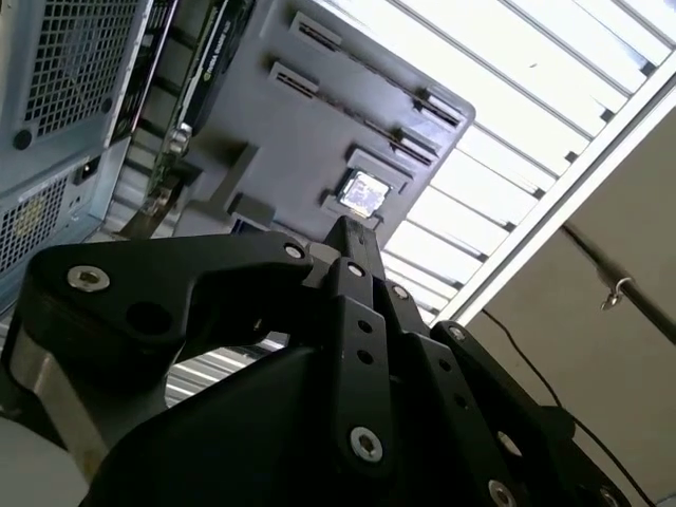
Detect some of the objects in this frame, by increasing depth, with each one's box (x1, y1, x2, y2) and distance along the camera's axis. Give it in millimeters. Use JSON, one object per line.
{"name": "metal computer case", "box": [0, 0, 151, 196], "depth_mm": 202}
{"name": "metal computer case", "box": [0, 138, 129, 314], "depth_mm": 330}
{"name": "square metal CPU chip", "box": [339, 170, 391, 219], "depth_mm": 358}
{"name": "black metal rod", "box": [562, 224, 676, 345], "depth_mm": 543}

